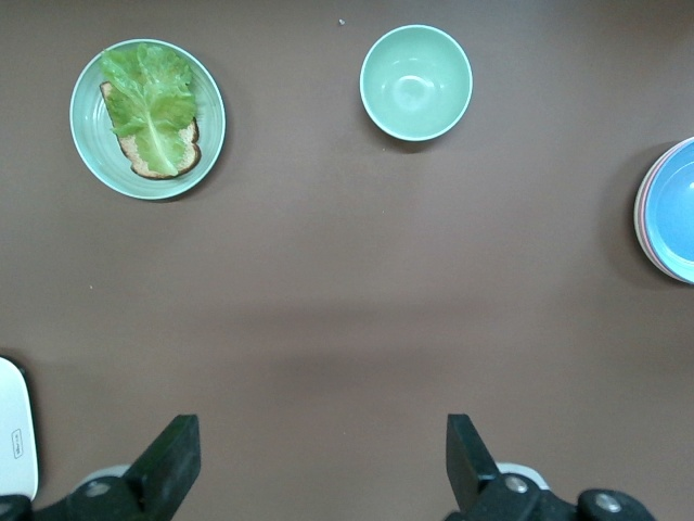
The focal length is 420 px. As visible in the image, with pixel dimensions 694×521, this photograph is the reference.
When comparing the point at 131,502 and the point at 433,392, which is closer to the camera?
the point at 131,502

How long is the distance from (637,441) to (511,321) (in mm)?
258

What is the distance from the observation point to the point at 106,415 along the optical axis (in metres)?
0.601

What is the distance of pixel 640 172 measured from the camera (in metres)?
0.560

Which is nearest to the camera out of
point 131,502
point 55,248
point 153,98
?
point 131,502

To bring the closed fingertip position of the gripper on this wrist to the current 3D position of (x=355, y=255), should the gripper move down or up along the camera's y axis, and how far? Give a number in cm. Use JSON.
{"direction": "up", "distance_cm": 7.5}

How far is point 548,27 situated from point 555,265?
31.1 cm

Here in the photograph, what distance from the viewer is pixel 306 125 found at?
0.556 meters

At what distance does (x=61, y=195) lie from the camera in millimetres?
568

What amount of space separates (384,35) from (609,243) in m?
0.405

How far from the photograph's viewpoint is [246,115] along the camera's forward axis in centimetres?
55.5

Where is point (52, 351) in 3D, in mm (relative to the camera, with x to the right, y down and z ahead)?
(-423, 122, 591)

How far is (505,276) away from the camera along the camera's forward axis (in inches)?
22.66

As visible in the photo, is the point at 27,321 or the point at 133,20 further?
the point at 27,321

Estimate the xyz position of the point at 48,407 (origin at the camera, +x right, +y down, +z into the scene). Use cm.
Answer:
(-43.6, 20.5, 60.0)

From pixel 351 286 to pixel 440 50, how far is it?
32.0 cm

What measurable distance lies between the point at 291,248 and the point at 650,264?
494 millimetres

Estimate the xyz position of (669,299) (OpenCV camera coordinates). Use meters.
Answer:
(0.444, 0.047, 0.579)

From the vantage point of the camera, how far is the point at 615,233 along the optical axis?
0.569 metres

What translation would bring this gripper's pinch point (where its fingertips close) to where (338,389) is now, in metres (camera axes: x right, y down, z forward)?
(-0.006, 0.113, 0.429)

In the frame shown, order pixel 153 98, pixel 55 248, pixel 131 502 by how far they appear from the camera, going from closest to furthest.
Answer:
pixel 131 502 → pixel 153 98 → pixel 55 248

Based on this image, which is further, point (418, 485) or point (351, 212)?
point (418, 485)

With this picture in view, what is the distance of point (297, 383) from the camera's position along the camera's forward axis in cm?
59.3

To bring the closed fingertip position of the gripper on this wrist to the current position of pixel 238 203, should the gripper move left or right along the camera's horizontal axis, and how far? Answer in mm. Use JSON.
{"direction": "left", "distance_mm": 141}

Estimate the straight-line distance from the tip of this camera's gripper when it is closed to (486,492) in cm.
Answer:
7.6

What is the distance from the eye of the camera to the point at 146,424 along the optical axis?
0.602 m

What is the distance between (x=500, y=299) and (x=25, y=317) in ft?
2.182
